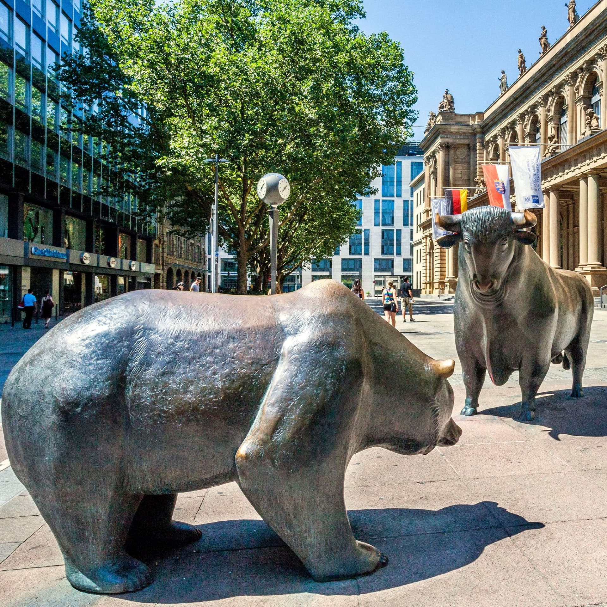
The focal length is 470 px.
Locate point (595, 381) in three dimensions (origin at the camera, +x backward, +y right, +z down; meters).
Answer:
(-6.80, 4.22, 1.13)

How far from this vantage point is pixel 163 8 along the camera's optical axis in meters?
20.0

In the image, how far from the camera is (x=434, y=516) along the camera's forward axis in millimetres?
2889

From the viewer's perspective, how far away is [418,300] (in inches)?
2253

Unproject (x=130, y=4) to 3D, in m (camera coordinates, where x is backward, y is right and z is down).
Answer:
(-20.45, -7.51, -12.98)

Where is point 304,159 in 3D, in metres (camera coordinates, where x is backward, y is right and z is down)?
(-19.12, 0.03, -5.85)

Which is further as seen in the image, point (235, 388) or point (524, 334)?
point (524, 334)

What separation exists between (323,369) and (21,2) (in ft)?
100.0

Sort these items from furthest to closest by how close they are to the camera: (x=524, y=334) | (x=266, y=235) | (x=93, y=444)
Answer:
(x=266, y=235) → (x=524, y=334) → (x=93, y=444)

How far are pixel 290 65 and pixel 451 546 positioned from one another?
66.7ft

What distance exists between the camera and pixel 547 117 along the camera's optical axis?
37.6 m

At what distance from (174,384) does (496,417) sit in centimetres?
420

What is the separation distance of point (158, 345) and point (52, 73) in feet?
102

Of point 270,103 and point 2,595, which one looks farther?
point 270,103

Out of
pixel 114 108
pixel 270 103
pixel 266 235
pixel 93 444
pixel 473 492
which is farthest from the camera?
pixel 266 235

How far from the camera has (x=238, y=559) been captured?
2.41 metres

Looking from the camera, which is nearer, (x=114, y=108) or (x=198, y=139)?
(x=198, y=139)

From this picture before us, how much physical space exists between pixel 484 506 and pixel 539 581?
825 millimetres

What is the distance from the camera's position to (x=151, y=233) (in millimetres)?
43375

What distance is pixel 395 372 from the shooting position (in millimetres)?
2326

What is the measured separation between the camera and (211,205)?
81.0 feet

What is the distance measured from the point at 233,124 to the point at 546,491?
18566 mm

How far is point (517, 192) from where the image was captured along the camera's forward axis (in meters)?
21.6
